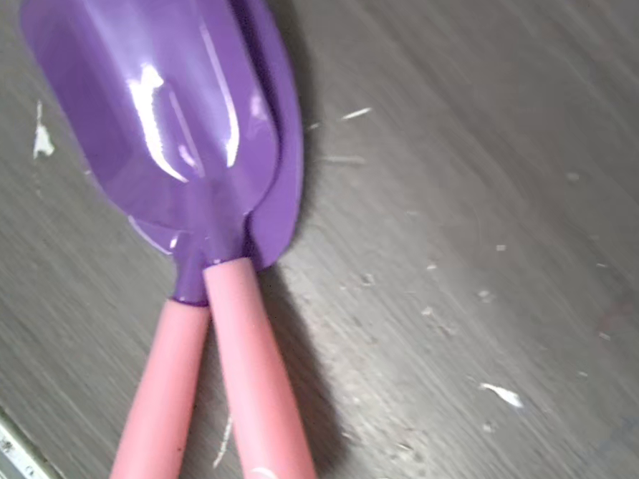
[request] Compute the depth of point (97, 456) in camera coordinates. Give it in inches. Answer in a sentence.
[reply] Point (97, 456) is at a depth of 9.0 inches.
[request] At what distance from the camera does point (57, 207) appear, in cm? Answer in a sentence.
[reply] In this image, the depth of point (57, 207) is roughly 21.3 centimetres.
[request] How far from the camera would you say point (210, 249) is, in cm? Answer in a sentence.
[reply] The estimated depth of point (210, 249) from the camera is 18.3 centimetres.
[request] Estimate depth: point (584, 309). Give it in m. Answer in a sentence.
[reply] The depth of point (584, 309) is 0.164 metres.
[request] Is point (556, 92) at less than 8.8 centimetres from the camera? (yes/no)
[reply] No
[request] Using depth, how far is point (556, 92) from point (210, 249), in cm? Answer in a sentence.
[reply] A string stretched from point (556, 92) to point (210, 249) would measure 13.3 centimetres.
